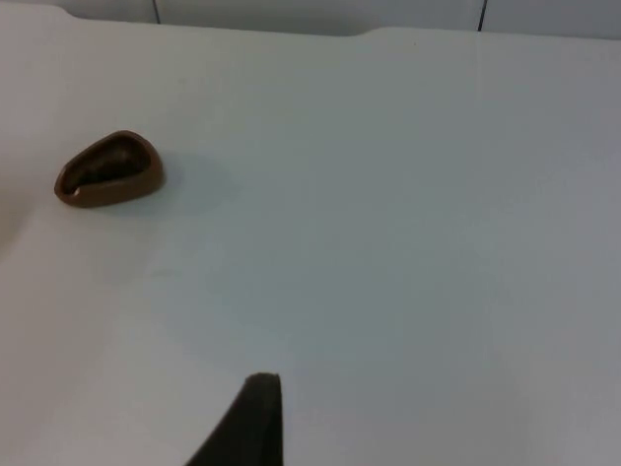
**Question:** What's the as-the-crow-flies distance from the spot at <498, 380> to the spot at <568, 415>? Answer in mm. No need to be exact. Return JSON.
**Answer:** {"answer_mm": 48}

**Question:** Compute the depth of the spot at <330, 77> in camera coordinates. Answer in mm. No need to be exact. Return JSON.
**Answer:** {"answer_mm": 667}

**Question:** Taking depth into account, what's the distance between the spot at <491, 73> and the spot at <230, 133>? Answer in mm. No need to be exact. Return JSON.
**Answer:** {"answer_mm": 293}

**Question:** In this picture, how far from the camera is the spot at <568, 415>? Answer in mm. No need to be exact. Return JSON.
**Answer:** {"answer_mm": 400}

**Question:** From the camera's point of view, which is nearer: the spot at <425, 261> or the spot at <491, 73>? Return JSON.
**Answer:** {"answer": "spot at <425, 261>"}

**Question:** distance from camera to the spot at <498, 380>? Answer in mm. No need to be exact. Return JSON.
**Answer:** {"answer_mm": 418}

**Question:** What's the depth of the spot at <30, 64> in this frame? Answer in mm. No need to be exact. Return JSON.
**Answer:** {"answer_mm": 693}

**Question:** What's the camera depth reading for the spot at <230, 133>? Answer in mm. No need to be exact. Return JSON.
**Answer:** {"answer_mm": 605}

